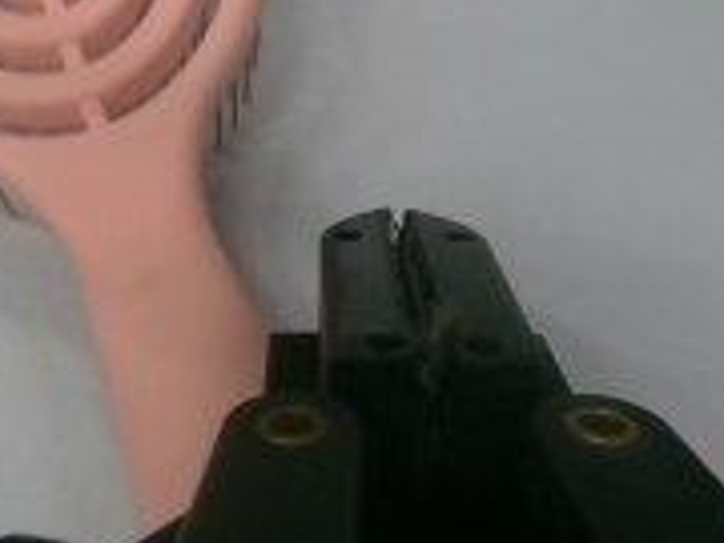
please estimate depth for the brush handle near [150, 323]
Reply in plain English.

It's roughly 4.5 inches from the lens.

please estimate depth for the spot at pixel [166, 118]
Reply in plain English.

It's roughly 5.0 inches from the lens.

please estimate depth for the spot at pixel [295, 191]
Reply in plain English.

It's roughly 5.9 inches from the lens.

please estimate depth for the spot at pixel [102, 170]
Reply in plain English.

It's roughly 4.8 inches from the lens.

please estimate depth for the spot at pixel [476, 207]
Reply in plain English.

It's roughly 6.0 inches from the lens.

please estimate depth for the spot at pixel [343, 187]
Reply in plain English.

It's roughly 6.0 inches from the lens.

